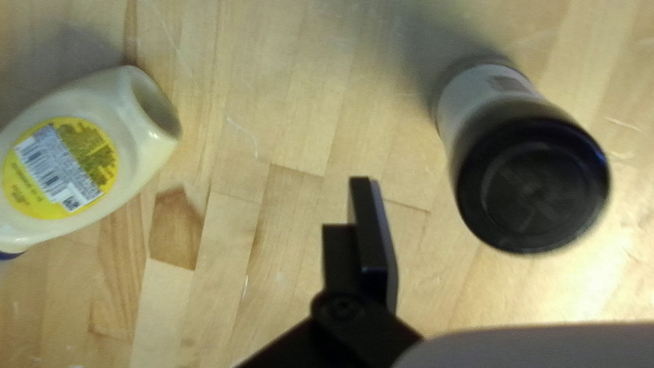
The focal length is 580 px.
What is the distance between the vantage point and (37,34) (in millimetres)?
281

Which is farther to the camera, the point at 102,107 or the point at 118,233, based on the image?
the point at 118,233

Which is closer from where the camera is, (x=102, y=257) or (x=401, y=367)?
(x=401, y=367)

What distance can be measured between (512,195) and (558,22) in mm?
123

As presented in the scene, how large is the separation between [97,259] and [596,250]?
26.5 centimetres

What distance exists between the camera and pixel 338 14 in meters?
0.266

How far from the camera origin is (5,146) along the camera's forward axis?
26.1cm

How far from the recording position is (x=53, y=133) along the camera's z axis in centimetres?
25.8

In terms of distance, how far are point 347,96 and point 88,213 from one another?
13.5 cm

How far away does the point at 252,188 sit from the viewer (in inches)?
11.85

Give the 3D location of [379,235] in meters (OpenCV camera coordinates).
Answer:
(0.011, 0.011, 0.121)

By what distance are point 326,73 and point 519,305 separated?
15.7cm

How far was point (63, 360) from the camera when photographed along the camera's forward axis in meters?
0.354

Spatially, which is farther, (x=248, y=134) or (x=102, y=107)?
(x=248, y=134)

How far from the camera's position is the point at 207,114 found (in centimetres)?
28.9

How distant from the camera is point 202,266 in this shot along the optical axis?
0.321 metres

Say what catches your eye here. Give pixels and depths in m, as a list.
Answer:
- mayonnaise squeeze bottle [68,163]: 0.260 m
- spice jar [533,179]: 0.172 m

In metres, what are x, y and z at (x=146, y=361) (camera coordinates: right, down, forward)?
(-0.108, 0.106, 0.348)
